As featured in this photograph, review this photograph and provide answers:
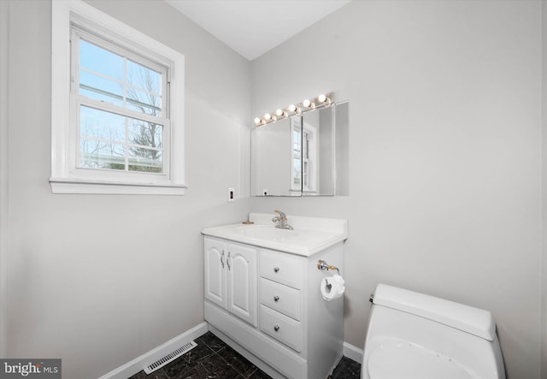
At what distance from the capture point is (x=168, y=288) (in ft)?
5.27

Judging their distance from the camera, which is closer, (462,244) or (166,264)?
(462,244)

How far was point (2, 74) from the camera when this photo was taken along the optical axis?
990 mm

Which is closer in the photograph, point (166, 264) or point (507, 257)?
point (507, 257)

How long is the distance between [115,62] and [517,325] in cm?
274

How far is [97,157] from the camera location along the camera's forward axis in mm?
1340

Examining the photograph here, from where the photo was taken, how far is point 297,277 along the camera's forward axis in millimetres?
1195

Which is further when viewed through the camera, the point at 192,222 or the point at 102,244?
the point at 192,222

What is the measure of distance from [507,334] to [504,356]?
0.12 meters

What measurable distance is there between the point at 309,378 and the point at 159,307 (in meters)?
1.11

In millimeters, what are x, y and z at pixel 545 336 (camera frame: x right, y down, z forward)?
(1211, 654, 954)

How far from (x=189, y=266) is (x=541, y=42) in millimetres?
2423

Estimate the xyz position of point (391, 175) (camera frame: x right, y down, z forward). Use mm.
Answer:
(764, -88, 1384)

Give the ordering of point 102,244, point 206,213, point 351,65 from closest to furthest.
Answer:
point 102,244, point 351,65, point 206,213

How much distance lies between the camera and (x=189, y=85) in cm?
173

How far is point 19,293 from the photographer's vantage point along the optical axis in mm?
1048

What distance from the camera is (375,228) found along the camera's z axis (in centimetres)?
144

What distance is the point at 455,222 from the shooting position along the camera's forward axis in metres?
1.18

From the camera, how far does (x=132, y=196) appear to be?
1416 mm

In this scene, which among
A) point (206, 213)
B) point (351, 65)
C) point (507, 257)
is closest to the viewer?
point (507, 257)

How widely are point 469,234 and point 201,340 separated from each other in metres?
1.98

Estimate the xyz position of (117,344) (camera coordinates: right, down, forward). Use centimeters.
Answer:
(-99, 98, 136)

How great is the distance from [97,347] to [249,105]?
7.27 ft
